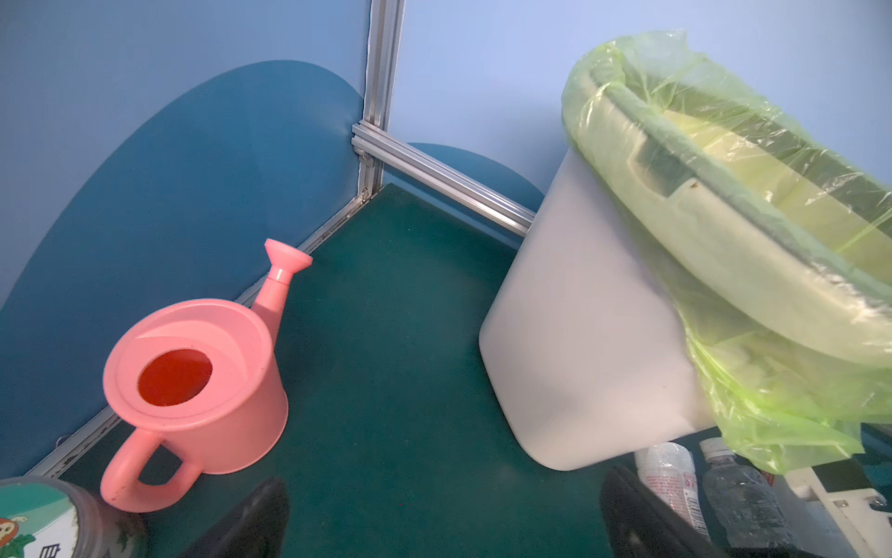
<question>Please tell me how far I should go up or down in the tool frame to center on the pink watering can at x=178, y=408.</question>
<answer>down 5.3 centimeters</answer>
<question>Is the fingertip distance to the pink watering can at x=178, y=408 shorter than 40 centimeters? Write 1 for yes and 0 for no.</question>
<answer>1</answer>
